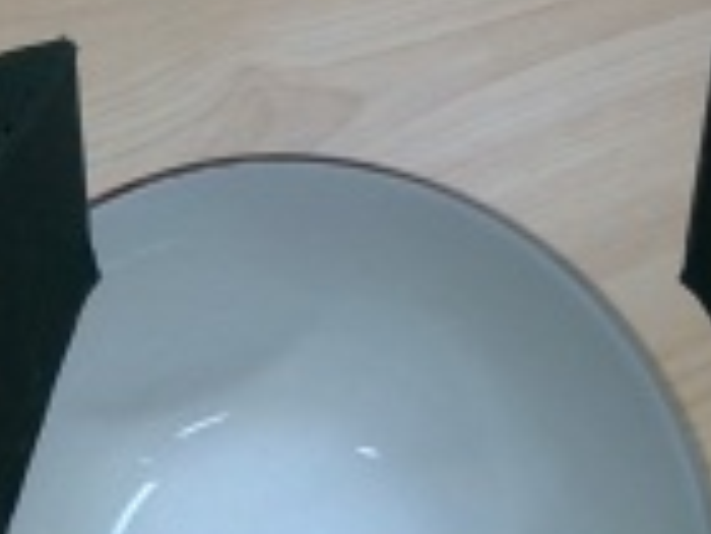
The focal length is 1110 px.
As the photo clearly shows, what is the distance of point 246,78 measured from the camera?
260mm

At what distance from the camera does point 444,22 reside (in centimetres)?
27.3

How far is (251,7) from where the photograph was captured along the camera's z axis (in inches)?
10.53

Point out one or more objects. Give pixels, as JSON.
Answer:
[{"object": "bowl", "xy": [317, 495]}]

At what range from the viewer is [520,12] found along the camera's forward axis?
277mm

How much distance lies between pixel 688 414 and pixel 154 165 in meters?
0.129

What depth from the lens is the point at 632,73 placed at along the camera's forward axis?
0.899ft

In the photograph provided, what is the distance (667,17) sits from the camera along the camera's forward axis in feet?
0.924

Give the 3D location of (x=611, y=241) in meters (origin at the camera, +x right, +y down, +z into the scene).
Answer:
(0.059, -0.006, 0.256)

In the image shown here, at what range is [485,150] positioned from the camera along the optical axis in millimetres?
261

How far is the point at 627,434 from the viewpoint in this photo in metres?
0.172

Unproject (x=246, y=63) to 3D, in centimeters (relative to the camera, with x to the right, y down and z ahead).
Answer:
(-2.6, -4.9, 26.1)
